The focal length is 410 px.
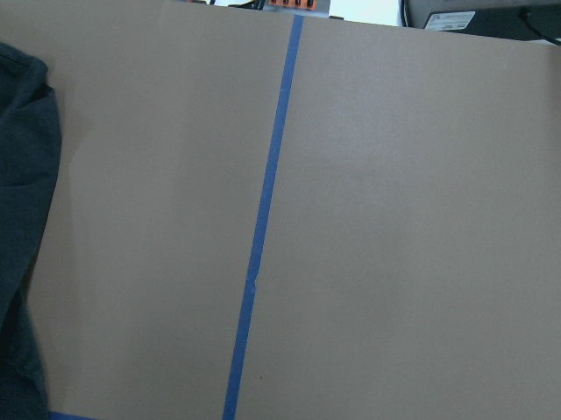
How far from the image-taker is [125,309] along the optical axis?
13.65 inches

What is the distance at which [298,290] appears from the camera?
1.143ft

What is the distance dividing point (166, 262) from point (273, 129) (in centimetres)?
15.6

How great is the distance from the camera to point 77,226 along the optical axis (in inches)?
14.44

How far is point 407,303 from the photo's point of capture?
0.345 meters

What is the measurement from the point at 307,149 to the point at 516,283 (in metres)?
0.217

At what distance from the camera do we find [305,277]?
13.81 inches

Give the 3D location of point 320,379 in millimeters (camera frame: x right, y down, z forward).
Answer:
(32, 140, 332)

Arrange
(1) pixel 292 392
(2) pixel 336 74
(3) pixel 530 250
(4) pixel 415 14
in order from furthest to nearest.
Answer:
(4) pixel 415 14
(2) pixel 336 74
(3) pixel 530 250
(1) pixel 292 392

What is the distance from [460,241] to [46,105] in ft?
1.305

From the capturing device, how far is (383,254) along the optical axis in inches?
13.96

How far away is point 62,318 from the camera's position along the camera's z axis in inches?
13.64

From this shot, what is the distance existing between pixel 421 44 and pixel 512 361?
30.2 cm

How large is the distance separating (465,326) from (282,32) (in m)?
0.323

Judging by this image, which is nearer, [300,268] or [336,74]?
[300,268]

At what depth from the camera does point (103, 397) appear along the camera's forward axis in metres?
0.331

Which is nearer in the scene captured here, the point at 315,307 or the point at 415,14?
the point at 315,307

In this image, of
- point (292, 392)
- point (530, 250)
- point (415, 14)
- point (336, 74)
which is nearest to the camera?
point (292, 392)

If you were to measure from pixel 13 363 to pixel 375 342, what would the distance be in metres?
0.297

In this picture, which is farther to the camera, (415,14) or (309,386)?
(415,14)

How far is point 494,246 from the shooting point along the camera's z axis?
355mm

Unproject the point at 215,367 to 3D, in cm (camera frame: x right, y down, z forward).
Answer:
(-5.5, 13.2, 33.5)

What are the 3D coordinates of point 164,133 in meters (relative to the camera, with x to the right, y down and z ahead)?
(-0.111, -0.072, 0.384)
